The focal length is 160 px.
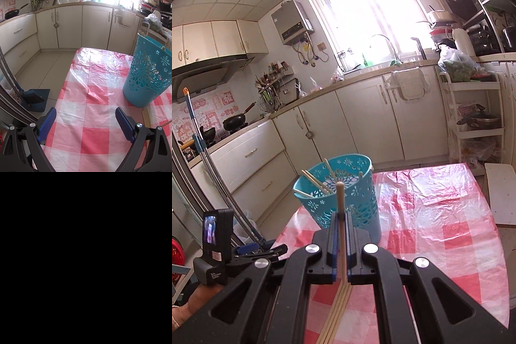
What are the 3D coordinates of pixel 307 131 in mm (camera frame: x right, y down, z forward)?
(-323, -358, 1379)

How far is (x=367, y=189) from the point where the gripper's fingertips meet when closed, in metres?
0.11

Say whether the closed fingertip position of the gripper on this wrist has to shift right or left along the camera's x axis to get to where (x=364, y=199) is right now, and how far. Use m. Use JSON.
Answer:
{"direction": "right", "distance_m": 0.030}

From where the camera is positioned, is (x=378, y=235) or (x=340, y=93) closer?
(x=378, y=235)

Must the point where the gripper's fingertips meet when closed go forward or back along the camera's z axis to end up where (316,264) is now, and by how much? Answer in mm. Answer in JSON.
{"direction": "back", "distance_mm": 56}

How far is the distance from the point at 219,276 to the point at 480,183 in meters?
1.19

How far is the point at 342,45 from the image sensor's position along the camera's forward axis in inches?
53.25

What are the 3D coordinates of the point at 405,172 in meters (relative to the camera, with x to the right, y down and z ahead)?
(0.184, 0.000, 0.461)

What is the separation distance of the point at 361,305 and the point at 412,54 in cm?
180.8

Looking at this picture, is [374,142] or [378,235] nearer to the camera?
[378,235]

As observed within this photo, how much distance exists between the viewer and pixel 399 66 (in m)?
0.86

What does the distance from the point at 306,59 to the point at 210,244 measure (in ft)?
6.29

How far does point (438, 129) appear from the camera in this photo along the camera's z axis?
3.251 feet

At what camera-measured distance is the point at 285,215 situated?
126.3 cm

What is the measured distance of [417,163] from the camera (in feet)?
3.93

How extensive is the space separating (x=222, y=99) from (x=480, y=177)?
256.5 centimetres

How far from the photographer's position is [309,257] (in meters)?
0.07

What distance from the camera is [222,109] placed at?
139.5 cm

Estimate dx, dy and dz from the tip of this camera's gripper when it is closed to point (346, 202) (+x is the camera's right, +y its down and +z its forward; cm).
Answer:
(0.4, 0.0, 8.7)

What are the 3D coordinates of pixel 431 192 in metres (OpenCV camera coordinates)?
(0.211, 0.049, 0.349)

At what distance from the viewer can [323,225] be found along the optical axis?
0.25 meters

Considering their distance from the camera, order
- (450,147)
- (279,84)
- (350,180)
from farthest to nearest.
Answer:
(279,84)
(450,147)
(350,180)

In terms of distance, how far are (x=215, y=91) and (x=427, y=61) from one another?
83.01 inches

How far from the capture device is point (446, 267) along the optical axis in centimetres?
18.9

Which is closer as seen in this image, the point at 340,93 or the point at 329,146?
the point at 340,93

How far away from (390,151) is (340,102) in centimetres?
53.3

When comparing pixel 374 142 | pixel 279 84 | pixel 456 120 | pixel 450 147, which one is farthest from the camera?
pixel 279 84
